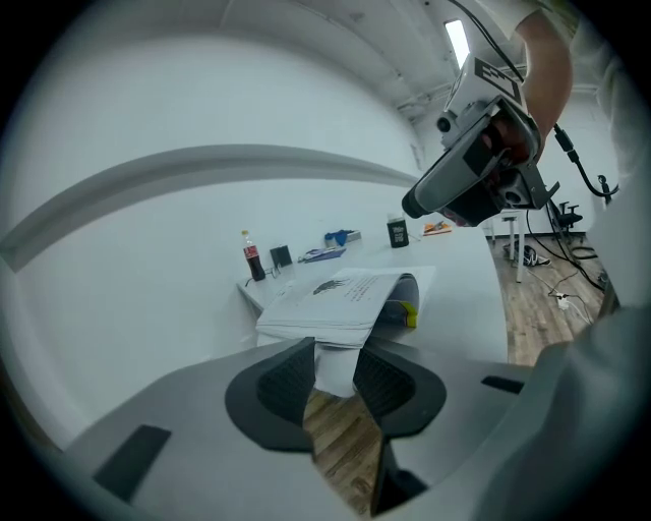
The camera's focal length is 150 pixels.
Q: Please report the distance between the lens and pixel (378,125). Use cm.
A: The camera is 159.5 cm from pixel (378,125).
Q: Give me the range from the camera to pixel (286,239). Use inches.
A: It's about 39.6 in away.
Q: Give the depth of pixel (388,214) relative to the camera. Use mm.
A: Somewhere near 636 mm.
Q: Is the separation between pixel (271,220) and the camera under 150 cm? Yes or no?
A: Yes
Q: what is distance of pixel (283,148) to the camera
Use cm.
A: The depth is 83.1 cm.
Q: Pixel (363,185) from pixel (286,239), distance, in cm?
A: ~109.1 cm
